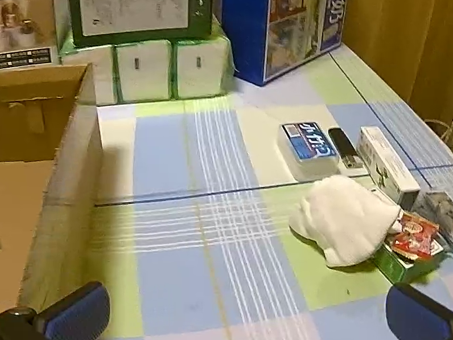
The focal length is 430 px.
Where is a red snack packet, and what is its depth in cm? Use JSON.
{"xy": [414, 232], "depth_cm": 39.0}
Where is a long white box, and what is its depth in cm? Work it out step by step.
Location: (387, 164)
Edge pixels: (370, 177), (401, 157)
Apparent size = √((401 - 370)² + (177 - 157)²) = 37 px
Actual size ≈ 4.6 cm
Depth = focal length · actual size / apparent size = 430 · 4.6 / 37 = 53.5 cm
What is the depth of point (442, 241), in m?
0.43
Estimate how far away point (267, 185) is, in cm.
50.5
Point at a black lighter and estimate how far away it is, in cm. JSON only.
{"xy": [342, 147], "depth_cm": 56.4}
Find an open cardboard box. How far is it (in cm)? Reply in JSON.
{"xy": [69, 164], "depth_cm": 33.2}
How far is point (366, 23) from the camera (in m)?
0.90
